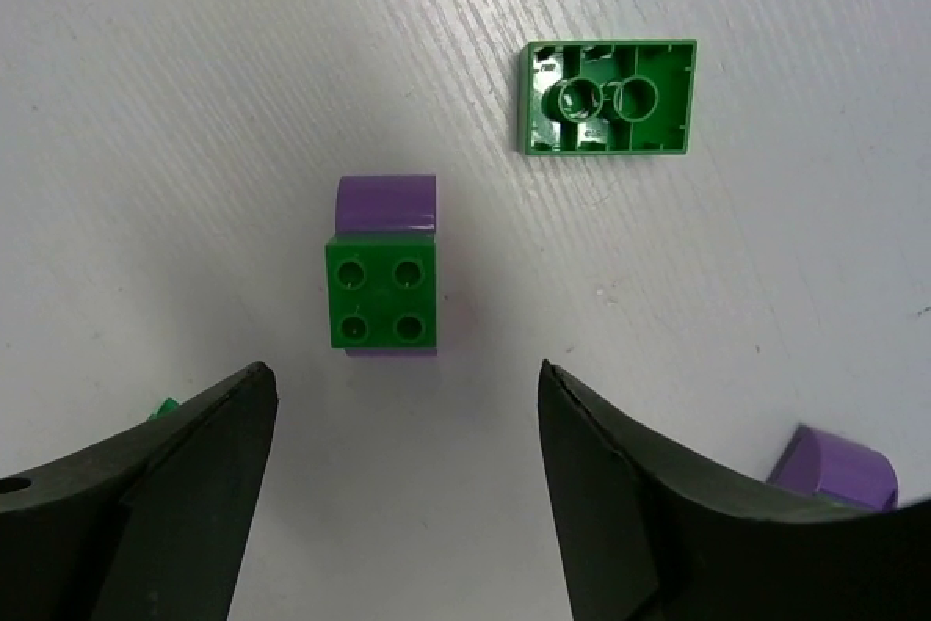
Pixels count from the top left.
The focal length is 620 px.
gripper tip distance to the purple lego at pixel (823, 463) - 6.5 inches.
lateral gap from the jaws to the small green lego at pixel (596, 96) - Right 2.1 inches.
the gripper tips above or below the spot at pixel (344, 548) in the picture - Above.
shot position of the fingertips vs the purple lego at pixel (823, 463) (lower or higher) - Higher.
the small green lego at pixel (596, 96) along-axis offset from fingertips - 3.1 inches.
